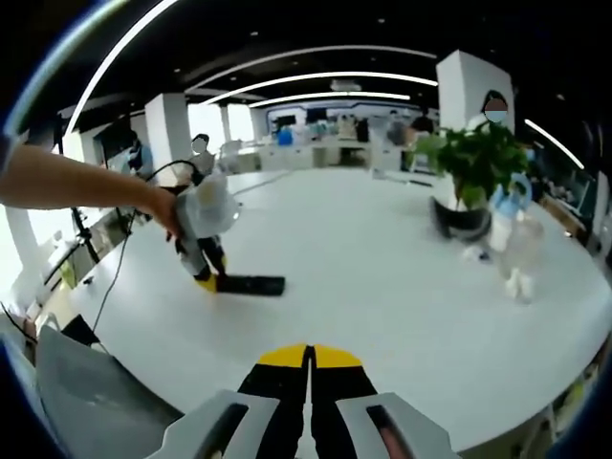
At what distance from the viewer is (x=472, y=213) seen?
387mm

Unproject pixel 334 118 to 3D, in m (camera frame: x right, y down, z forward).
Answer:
(0.793, -3.924, 5.192)

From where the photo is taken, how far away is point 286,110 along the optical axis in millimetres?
5386

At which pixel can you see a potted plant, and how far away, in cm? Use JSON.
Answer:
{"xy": [466, 172], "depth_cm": 36.4}

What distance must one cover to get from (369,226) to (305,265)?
210mm

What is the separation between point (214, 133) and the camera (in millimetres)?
4734

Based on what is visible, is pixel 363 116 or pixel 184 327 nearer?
pixel 184 327

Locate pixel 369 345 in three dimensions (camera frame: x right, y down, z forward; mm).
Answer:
(79, 126, 229)

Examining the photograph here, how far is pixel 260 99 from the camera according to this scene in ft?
17.113

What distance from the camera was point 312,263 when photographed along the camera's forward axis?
15.12 inches

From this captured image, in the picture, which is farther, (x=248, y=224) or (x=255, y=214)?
(x=255, y=214)

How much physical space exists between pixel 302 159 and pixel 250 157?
3.337 feet

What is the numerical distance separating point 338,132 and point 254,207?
470.9cm

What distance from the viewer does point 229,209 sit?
23.5 centimetres

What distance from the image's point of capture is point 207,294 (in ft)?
1.079

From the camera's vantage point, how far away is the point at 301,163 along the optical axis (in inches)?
105.88

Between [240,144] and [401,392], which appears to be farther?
[240,144]

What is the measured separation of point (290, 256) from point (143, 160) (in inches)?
113.59

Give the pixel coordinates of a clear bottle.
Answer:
(517,258)
